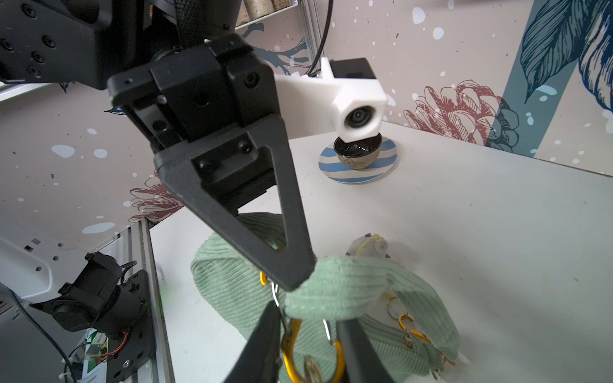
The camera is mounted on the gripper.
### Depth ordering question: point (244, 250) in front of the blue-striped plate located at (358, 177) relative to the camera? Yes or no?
Yes.

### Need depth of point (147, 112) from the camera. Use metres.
Looks like 0.093 m.

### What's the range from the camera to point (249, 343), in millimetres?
The camera is 70 mm from point (249, 343).

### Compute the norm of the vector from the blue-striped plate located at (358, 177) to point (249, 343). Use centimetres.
Roughly 46.1 cm in a straight line.

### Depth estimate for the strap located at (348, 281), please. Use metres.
Looks like 0.083 m.

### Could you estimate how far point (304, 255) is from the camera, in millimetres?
87 mm from the camera.

